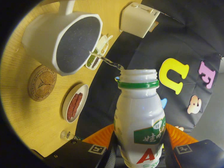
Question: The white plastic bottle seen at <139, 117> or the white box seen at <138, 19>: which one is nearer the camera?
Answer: The white plastic bottle

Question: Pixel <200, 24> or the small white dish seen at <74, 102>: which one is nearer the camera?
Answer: The small white dish seen at <74, 102>

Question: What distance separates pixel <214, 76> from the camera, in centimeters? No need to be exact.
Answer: 81 centimeters

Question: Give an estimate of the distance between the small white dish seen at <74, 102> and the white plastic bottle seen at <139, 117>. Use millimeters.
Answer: 344 millimeters

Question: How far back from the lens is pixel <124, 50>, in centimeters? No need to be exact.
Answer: 80 centimeters

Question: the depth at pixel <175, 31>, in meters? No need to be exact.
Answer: 0.79 meters

